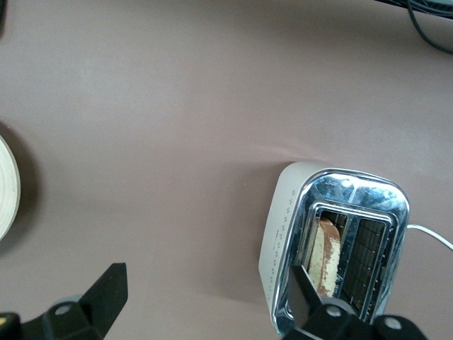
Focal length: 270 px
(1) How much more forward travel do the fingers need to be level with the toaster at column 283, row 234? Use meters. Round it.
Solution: Close to 0.22 m.
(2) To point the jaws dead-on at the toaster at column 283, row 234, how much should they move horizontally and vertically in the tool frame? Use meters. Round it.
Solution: It's 0.09 m right and 0.05 m down.
